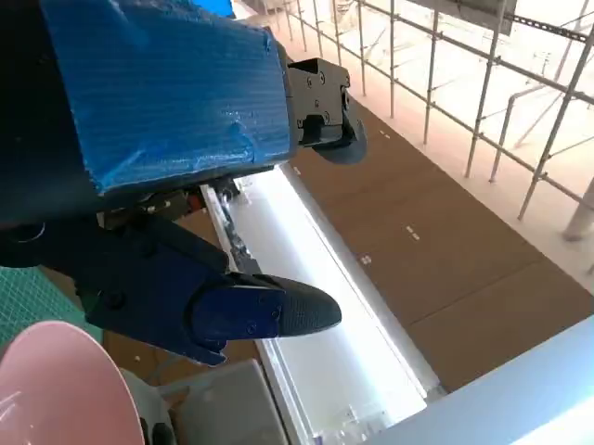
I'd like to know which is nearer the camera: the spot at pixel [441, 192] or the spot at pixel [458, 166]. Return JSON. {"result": "spot at pixel [441, 192]"}
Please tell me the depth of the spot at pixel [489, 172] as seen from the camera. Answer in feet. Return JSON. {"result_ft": 9.6}
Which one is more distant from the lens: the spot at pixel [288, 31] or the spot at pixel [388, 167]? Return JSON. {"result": "spot at pixel [288, 31]"}
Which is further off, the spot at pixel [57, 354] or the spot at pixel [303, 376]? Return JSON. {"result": "spot at pixel [303, 376]"}
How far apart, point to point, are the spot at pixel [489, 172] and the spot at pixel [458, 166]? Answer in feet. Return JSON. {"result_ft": 0.8}
